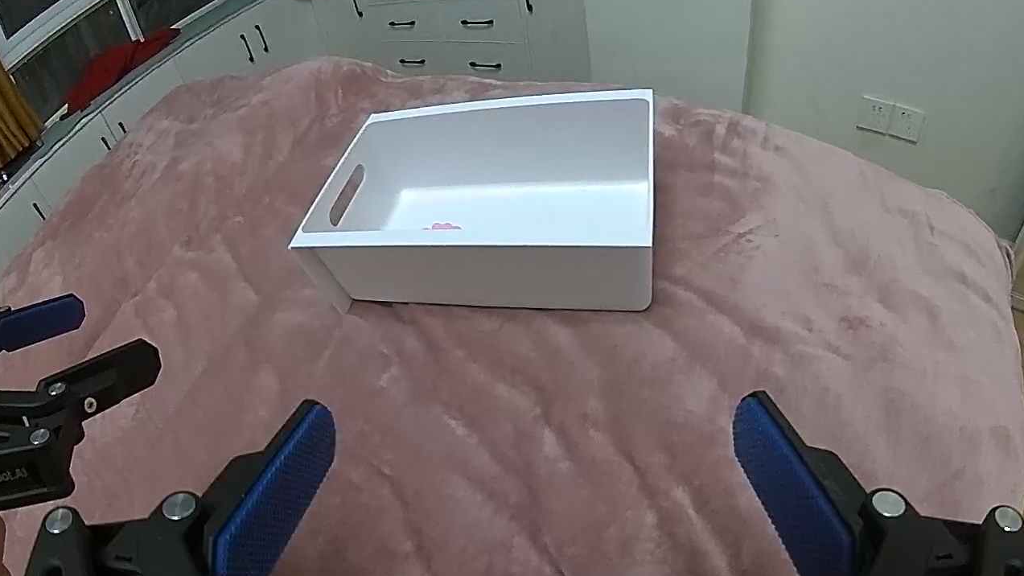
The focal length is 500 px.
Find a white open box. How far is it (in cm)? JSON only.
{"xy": [488, 278], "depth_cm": 37.7}
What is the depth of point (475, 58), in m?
1.69
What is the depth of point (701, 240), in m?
0.42
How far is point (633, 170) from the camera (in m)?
0.47
